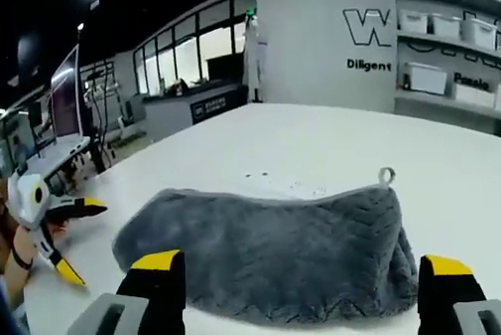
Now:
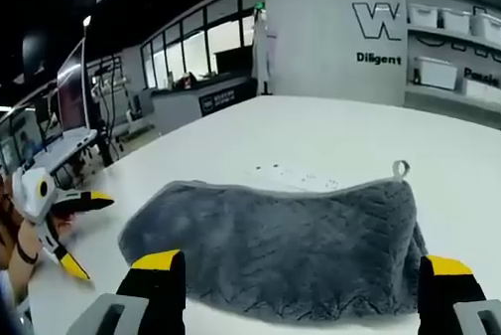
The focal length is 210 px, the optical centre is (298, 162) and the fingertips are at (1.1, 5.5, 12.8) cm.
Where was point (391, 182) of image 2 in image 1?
[377, 189]
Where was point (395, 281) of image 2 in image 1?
[380, 285]
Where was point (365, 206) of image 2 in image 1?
[351, 212]
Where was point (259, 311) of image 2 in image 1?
[249, 314]
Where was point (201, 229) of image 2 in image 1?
[193, 236]
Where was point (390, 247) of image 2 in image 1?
[375, 252]
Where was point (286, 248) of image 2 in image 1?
[274, 253]
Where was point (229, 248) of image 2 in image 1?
[220, 254]
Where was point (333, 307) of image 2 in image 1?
[320, 310]
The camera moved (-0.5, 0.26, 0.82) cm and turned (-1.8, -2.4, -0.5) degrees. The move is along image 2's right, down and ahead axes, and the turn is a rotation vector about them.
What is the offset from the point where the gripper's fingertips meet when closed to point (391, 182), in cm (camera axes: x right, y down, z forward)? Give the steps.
Same point in image 1: (377, 189)
Lens distortion: small
Without the rotation = (377, 189) rotated by (1.8, 2.4, 0.5) degrees = (387, 183)
Parallax in x = 387 − 391 = -4 px, too small to triangulate
Depth ≈ 22.9 cm
Right of the camera ≈ 11.0 cm
Down from the camera ≈ 2.4 cm
Offset = (right, down, depth) − fingertips = (11.0, 2.4, 22.9) − (1.1, 5.5, 12.8) = (9.9, -3.1, 10.1) cm
Between the fingers? no
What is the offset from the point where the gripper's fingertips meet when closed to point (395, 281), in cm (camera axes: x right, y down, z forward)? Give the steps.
Same point in image 1: (380, 285)
Lens distortion: too large to triangulate
Depth ≈ 13.9 cm
Right of the camera ≈ 8.0 cm
Down from the camera ≈ 9.9 cm
Offset = (right, down, depth) − fingertips = (8.0, 9.9, 13.9) − (1.1, 5.5, 12.8) = (6.9, 4.4, 1.1) cm
Between the fingers? no
